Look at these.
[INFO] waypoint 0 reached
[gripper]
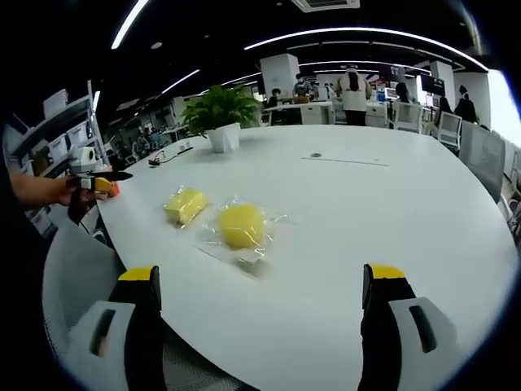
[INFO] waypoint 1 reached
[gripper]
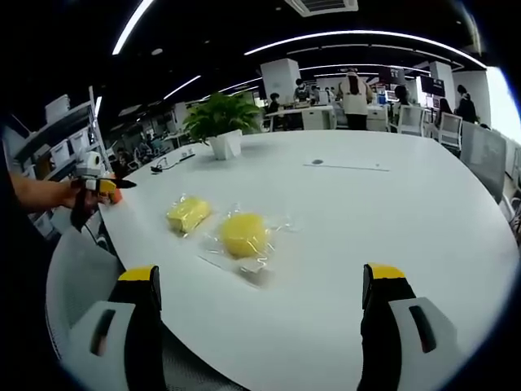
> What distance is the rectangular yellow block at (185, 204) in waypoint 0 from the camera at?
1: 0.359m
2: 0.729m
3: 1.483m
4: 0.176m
1
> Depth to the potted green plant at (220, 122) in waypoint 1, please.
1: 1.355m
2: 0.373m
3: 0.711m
3
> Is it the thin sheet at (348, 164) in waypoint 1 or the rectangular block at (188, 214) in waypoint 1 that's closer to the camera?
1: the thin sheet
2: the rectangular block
2
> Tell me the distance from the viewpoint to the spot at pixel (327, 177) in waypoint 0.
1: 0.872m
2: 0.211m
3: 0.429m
3
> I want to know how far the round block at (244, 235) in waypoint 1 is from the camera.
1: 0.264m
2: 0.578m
1
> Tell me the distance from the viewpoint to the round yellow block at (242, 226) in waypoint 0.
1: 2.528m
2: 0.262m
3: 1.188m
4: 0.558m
2
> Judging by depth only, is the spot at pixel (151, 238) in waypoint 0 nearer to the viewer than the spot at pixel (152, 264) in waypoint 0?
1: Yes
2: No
2
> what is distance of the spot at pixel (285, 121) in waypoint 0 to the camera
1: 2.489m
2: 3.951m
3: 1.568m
2
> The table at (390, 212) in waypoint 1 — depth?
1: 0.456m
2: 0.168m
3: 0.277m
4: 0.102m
3
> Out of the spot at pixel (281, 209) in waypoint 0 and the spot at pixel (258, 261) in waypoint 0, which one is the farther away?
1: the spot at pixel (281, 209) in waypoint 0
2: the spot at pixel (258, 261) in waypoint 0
1
